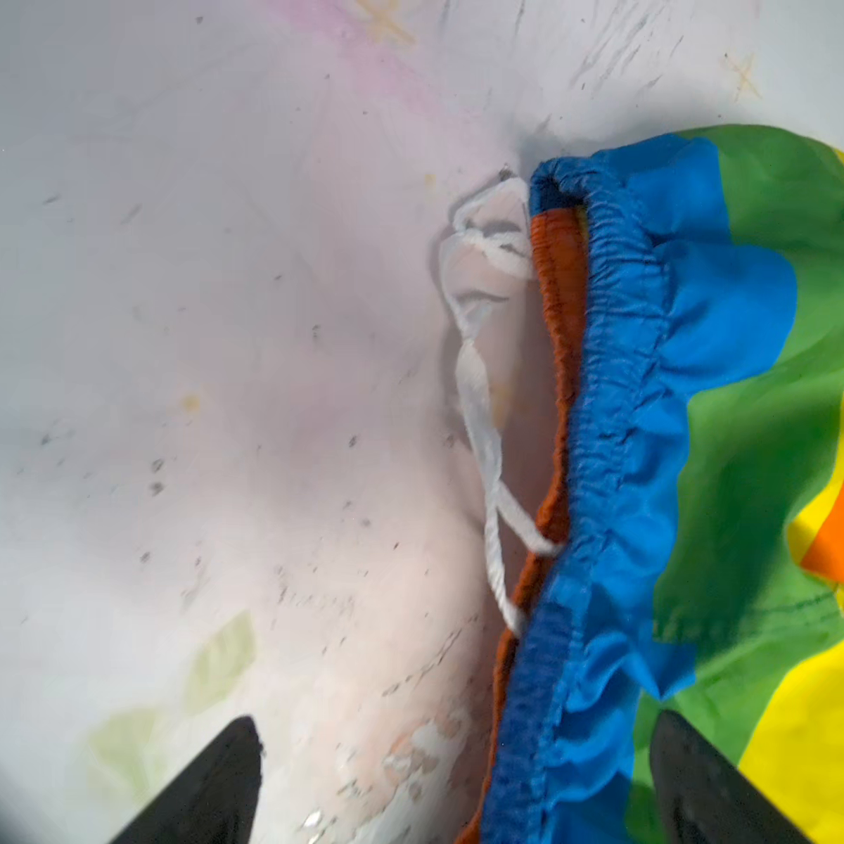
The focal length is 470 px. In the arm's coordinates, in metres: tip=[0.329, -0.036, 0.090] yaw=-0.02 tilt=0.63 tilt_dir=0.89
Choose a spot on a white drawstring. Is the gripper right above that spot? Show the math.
White drawstring: at (504, 247)
Where the gripper would land: (355, 610)
Error right in the image: about 0.060 m
Error up in the image: about 0.130 m
Image right, in the arm's axes = (cos(yaw), sin(yaw)) = (cos(-0.02), sin(-0.02)) = (1.000, -0.020)
Image up, in the arm's axes = (-sin(yaw), cos(yaw)) = (0.020, 1.000)
Move = error right * image right + error up * image up = 0.060 * (1.000, -0.020) + 0.130 * (0.020, 1.000) = (0.063, 0.129) m
Target = tip + move = (0.329, -0.036) + (0.063, 0.129) = (0.392, 0.093) m
Length of the move = sqrt(0.063^2 + 0.129^2) = 0.144 m
Lined up (within 0.02 m)? 0.144 >= 0.02, so no
